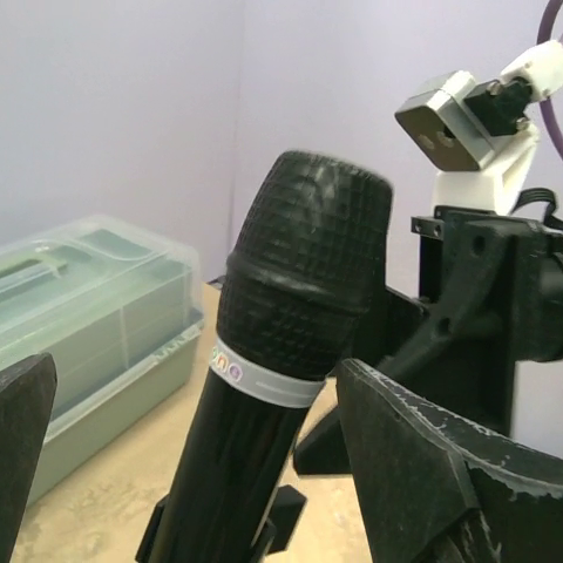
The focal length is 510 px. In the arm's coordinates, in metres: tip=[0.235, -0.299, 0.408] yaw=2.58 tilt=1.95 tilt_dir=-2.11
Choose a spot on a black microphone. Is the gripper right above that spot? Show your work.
Black microphone: pixel (311, 241)
Spot straight below the gripper: (191, 444)
Offset right in the picture ≈ 0.030 m
Offset up in the picture ≈ 0.008 m
Picture right, in the arm's axes = (cos(yaw), sin(yaw)) = (cos(2.58), sin(2.58)) = (-0.846, 0.533)
Picture up, in the arm's axes = (-sin(yaw), cos(yaw)) = (-0.533, -0.846)
Move = offset right · picture right + offset up · picture up = 0.030 · (-0.846, 0.533) + 0.008 · (-0.533, -0.846) = (-0.030, 0.009) m
Goal = tip + move = (0.235, -0.299) + (-0.030, 0.009) = (0.205, -0.290) m
Distance to move = √((-0.030)² + 0.009²) = 0.031 m
Lined up (within 0.02 m)? 0.031 ≥ 0.02, so no
